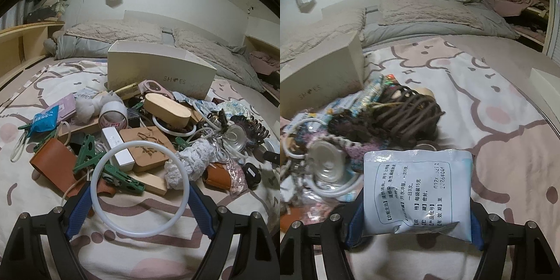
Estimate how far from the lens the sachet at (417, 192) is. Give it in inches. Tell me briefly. Roughly 3.2 inches.
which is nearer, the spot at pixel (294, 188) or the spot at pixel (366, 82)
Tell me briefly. The spot at pixel (294, 188), by the look of it.
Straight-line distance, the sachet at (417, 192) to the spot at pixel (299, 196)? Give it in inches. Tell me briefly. It's about 6.6 inches.
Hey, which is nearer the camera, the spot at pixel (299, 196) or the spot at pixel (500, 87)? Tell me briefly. That's the spot at pixel (299, 196).
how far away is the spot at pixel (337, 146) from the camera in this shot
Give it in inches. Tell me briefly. It's about 6.0 inches away.
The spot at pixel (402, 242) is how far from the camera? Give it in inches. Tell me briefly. It's roughly 4.4 inches from the lens.
